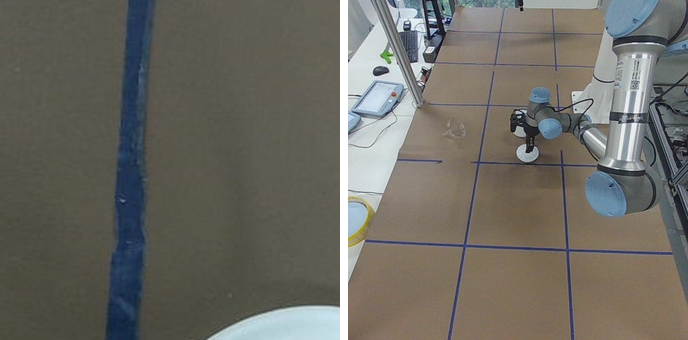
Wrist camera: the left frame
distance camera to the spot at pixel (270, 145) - 20.8 centimeters
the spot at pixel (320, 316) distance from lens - 18.9 centimeters
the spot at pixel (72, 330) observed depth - 21.0 centimeters
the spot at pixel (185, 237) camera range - 20.8 centimeters
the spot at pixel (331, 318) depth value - 18.8 centimeters
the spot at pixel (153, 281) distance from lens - 20.8 centimeters
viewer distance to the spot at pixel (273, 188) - 20.6 centimeters
